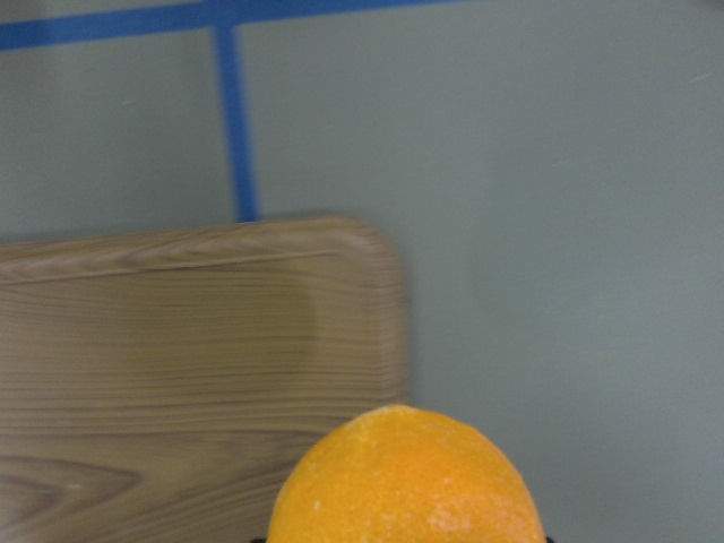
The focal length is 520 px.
Camera-wise, the surface at [705, 487] or the surface at [45, 111], which is closer?
The surface at [45, 111]

Determine whether the surface at [360, 183] is positioned at a distance of less than 0.5 metres from the camera.
Yes

Tell me how far into the scene the surface at [532, 65] sits, measured from the camera. Report lengths in metres. No need to be exact.
0.22 metres

does the surface at [608, 206] sit further than 0.1 metres away from the lens
Yes

what is distance of the surface at [509, 170] to the camera
Report lengths in metres. No need to be exact.
0.23 metres

